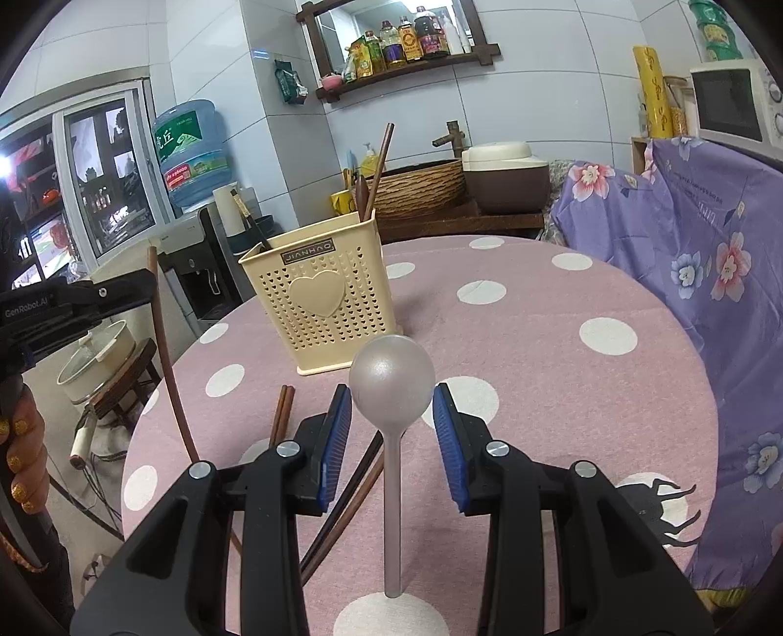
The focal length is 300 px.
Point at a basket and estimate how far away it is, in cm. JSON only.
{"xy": [322, 283], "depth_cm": 28.7}
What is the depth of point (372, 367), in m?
0.13
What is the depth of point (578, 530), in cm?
4.7
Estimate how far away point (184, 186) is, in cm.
78.3
